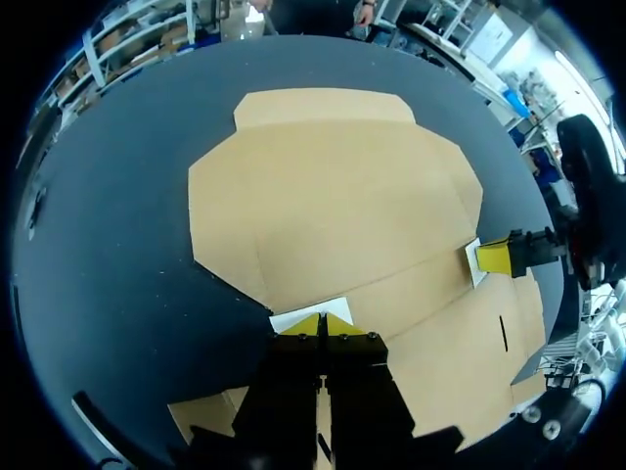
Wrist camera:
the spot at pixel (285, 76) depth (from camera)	6.9 in
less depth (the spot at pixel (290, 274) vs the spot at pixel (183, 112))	The spot at pixel (290, 274)
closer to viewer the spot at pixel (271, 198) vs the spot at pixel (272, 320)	The spot at pixel (272, 320)
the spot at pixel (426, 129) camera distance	7.7 in
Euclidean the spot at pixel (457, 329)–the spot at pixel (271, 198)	6.8 in
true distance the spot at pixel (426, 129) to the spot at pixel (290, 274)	8.8 in
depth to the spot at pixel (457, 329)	5.1 in
